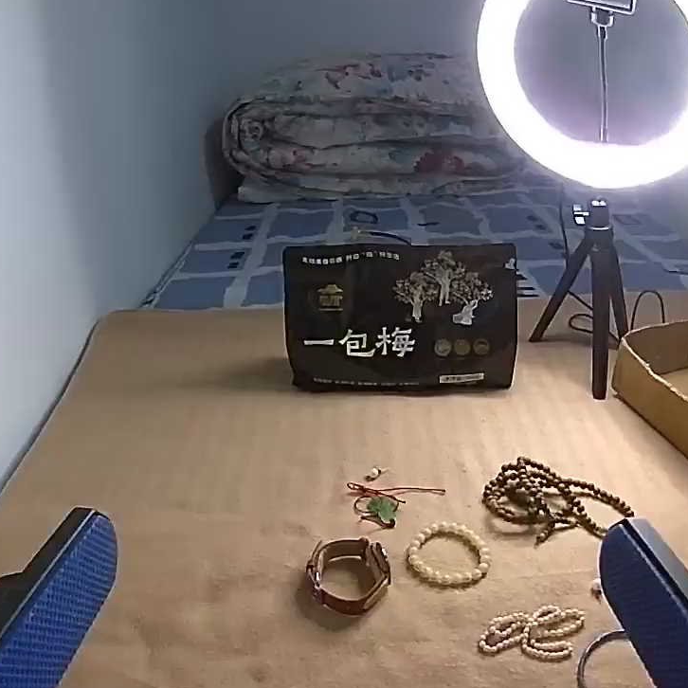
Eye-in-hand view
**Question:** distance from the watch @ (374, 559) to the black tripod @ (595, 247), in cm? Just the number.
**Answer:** 39

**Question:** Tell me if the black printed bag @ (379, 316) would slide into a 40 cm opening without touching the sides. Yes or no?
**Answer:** Yes

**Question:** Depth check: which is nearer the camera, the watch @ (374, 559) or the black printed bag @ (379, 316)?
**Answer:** watch

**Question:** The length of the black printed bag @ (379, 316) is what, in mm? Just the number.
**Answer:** 234

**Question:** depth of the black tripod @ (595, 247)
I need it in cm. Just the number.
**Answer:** 57

